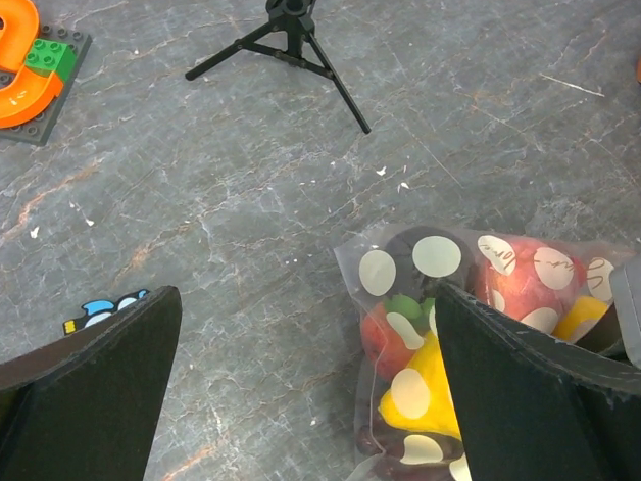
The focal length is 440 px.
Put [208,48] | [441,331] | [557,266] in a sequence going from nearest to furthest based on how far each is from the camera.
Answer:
[441,331], [557,266], [208,48]

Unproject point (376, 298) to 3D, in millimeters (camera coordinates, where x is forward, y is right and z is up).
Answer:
(297, 37, -39)

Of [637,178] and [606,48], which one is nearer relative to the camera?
[637,178]

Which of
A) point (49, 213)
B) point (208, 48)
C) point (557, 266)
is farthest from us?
point (208, 48)

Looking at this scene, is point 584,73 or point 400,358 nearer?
point 400,358

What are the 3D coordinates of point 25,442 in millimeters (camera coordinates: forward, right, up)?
(67, -46, -32)

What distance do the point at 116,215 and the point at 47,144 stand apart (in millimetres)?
103

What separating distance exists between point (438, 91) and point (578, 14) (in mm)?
200

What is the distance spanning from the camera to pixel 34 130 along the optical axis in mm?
399

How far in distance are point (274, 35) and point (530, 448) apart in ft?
1.501

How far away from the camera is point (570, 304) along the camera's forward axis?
28.3 cm

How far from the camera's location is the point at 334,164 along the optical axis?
416 mm

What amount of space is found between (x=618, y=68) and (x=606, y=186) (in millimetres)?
145

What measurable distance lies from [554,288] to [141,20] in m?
0.460

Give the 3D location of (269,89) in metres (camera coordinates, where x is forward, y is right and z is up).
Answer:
(0.438, -0.051, 0.150)

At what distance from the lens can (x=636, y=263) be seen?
164 millimetres

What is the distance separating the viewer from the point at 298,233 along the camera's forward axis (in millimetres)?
393

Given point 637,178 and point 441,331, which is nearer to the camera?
point 441,331

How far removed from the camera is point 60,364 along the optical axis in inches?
3.24

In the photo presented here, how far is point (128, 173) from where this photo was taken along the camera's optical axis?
0.401 metres

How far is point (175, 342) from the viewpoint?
0.139m

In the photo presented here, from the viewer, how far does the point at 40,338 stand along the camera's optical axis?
352 millimetres
